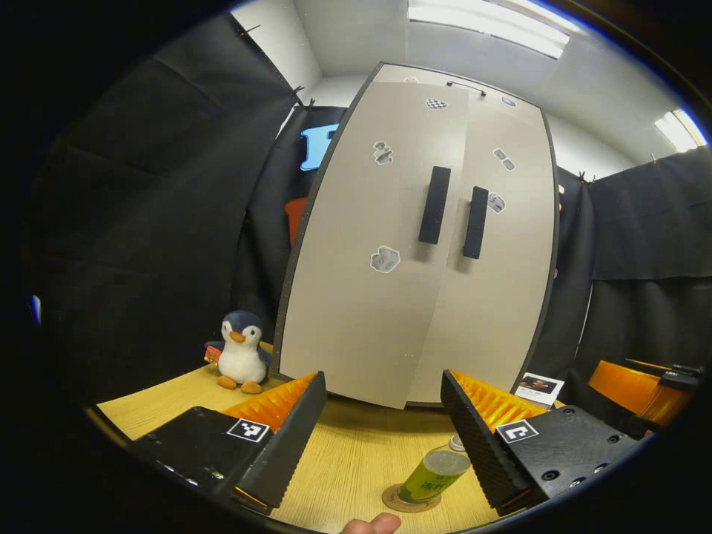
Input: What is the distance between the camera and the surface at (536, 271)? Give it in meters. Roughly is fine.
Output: 0.26 m
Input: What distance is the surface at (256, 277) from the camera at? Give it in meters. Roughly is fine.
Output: 0.63 m
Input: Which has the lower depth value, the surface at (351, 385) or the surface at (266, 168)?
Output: The surface at (351, 385)
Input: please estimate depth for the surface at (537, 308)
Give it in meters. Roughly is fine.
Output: 0.25 m
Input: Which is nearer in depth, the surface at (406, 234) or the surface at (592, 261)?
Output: The surface at (406, 234)
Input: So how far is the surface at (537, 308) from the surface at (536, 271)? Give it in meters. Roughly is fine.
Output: 0.06 m
